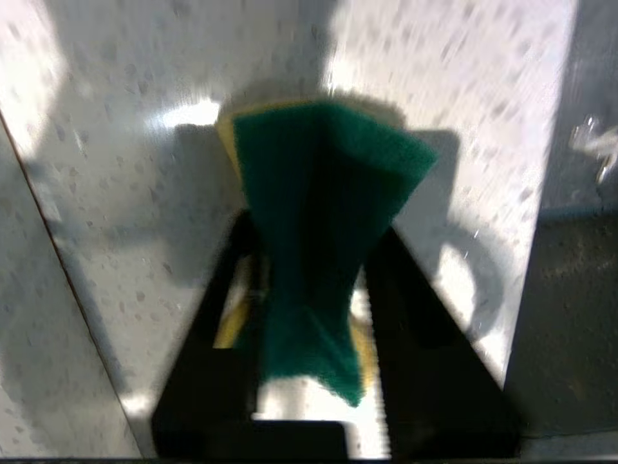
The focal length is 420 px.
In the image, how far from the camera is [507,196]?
13.4cm

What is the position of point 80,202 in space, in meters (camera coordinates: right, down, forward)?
(-0.066, -0.009, 0.116)

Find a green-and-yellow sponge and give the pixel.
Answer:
(326, 155)

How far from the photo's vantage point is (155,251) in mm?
126

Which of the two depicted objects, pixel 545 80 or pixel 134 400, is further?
pixel 134 400

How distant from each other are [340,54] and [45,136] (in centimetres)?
8.1

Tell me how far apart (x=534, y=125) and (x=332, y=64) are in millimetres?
61

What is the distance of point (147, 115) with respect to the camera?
4.30 inches

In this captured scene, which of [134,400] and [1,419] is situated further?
[134,400]

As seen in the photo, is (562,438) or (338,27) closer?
(338,27)

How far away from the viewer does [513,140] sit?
0.412 feet

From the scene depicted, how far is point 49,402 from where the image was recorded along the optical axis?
4.91 inches

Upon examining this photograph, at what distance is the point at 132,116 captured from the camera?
0.109 m

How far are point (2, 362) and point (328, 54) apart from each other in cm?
12.1

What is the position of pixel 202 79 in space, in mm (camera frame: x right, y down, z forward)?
(-28, -40, 107)

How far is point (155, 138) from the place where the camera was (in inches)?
4.41

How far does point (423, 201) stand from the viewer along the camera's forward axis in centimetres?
13.1

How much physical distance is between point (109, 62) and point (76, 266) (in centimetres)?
6.3
